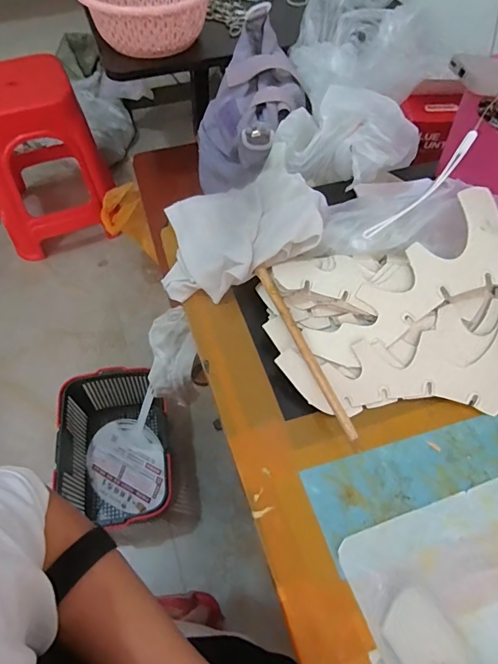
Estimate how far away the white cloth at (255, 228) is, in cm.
43.1
